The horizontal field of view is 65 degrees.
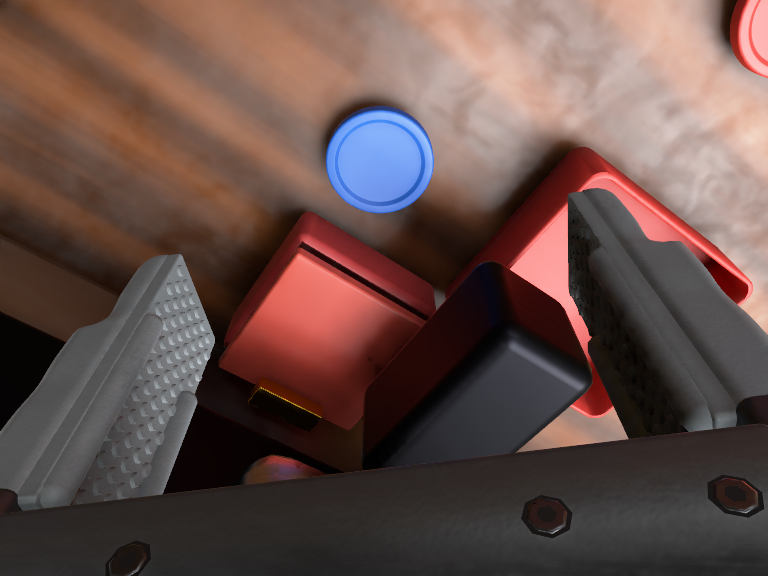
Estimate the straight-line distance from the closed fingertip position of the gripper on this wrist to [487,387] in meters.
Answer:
0.138

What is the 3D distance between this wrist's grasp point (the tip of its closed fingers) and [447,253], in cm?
23.5

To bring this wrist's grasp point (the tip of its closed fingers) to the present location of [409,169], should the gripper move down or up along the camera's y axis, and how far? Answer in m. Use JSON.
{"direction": "up", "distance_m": 0.062}

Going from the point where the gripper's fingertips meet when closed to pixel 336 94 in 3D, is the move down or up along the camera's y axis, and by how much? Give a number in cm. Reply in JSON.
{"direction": "up", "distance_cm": 10.3}

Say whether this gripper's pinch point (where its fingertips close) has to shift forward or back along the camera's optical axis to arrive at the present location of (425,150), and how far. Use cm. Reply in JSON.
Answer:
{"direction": "forward", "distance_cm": 17.6}

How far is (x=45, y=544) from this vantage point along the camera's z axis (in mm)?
66

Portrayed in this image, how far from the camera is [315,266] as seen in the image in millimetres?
325

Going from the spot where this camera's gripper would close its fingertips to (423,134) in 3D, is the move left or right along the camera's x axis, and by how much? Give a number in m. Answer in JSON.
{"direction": "right", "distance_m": 0.023}

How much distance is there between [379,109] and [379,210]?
0.058m

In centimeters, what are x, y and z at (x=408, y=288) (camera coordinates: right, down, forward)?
(1.5, 0.0, 36.6)

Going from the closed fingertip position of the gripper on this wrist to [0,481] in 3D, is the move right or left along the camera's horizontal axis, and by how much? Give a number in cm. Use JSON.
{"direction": "left", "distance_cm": 5.6}

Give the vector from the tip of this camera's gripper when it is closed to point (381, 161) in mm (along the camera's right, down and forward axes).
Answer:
(0, -66, 181)

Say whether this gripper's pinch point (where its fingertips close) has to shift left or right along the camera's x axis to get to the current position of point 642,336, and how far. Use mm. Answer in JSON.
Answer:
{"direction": "right", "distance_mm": 43}

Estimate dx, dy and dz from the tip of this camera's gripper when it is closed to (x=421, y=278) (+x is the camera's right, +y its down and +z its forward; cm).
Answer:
(2.6, -0.2, 23.7)

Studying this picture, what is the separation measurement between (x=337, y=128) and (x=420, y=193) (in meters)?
0.059

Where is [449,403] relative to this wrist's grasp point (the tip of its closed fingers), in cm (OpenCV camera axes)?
(3.2, 5.8, 12.6)

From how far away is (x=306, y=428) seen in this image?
1.229 ft

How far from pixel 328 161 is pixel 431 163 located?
0.188ft

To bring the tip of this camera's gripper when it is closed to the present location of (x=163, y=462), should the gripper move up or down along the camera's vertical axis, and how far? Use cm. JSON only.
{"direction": "down", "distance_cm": 4.0}

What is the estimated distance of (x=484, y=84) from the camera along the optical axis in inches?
12.92
